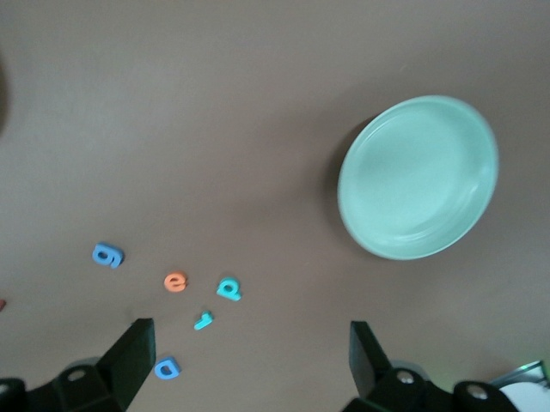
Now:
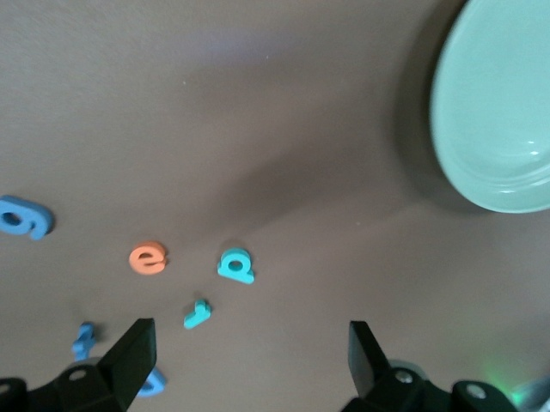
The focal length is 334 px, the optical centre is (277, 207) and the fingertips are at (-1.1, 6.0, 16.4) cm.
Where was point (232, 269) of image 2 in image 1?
[226, 291]
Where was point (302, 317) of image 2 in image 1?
[274, 327]
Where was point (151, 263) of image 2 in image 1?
[177, 285]
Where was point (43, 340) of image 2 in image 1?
[106, 333]
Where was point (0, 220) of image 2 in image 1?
[96, 256]
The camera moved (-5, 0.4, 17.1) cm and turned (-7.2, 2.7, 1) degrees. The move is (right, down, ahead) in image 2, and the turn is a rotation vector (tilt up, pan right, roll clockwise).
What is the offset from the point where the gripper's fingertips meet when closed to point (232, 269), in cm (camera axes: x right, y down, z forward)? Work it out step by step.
In image 1: (226, 291)
Lens distortion: small
Without the rotation = (226, 291) rotated by (7.2, -2.7, -1) degrees = (212, 249)
Parallax in x = 212 - 232 = -20 px
Pixels from centre = 212 - 277 = -65 px
Depth = (focal length × move right - pixels from centre × move ahead) / parallax = (334 × (-5) - (-65) × 17.1) / (-20) = (-1670 - (-1111.5)) / (-20) = -558.5 / (-20) = 27.9 cm
Right of the camera = (x - centre x) × depth / focal length = (232 - 277) × 27.9 / 334 = -3.8 cm
Down from the camera = (y - centre y) × depth / focal length = (269 - 207) × 27.9 / 334 = 5.2 cm
From the fingertips = (right, down, depth) - fingertips = (-3.8, 5.2, 27.9) - (-1.1, 6.0, 16.4) = (-2.7, -0.8, 11.5) cm
If I closed now, would that point be between the fingertips? no
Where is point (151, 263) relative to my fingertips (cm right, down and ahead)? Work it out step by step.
In image 1: (177, 285)
Lens distortion: small
Without the rotation = (177, 285) rotated by (7.2, -2.7, -1) degrees = (163, 244)
Parallax in y = 244 - 263 = -19 px
Pixels from centre = 244 - 207 = 37 px
Depth = (focal length × move down - pixels from centre × move ahead) / parallax = (334 × 0.4 - 37 × 17.1) / (-19) = (133.6 - 632.7) / (-19) = -499.1 / (-19) = 26.3 cm
Right of the camera = (x - centre x) × depth / focal length = (151 - 277) × 26.3 / 334 = -9.9 cm
Down from the camera = (y - centre y) × depth / focal length = (263 - 207) × 26.3 / 334 = 4.4 cm
From the fingertips = (right, down, depth) - fingertips = (-9.9, 4.4, 26.3) - (-1.1, 6.0, 16.4) = (-8.8, -1.6, 9.9) cm
If I closed now, would that point be between the fingertips? no
